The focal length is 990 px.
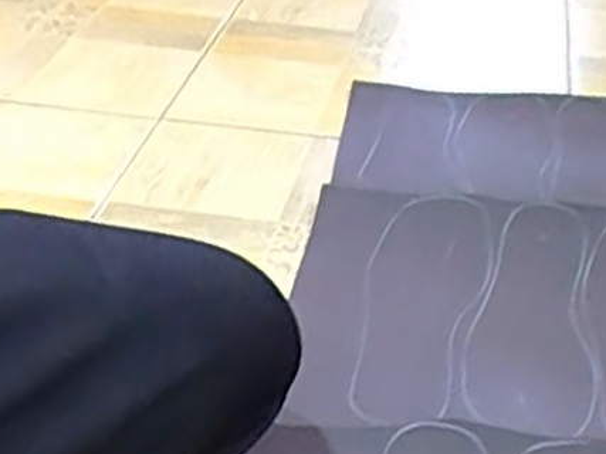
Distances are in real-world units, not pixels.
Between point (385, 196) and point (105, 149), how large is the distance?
0.30m

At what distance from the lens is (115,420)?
49.0 cm

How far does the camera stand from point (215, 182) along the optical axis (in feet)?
2.95

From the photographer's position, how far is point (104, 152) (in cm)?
95.8

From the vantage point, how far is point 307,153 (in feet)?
2.99

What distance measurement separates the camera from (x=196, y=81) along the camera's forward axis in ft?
3.44

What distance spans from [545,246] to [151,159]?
1.181ft

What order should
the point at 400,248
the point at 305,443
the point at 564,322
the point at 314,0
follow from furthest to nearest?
the point at 314,0 > the point at 400,248 > the point at 564,322 > the point at 305,443

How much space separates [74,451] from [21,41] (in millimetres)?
769

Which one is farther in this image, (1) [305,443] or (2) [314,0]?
(2) [314,0]

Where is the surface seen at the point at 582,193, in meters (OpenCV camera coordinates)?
(0.229, -0.027, 0.795)

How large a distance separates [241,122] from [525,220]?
0.32m

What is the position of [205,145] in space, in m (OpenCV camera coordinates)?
(-0.093, -0.078, 0.950)

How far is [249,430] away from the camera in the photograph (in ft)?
1.73

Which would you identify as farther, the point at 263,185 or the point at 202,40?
the point at 202,40

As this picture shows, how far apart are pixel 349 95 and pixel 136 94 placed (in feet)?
0.73

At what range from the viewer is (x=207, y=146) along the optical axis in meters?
0.95

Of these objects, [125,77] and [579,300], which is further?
[125,77]

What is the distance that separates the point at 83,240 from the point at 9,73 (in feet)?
2.05

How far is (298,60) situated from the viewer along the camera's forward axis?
43.29 inches

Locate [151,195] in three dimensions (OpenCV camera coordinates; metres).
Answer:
(-0.132, -0.028, 0.878)

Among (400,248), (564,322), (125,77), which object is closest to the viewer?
(564,322)

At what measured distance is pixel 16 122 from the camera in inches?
39.78
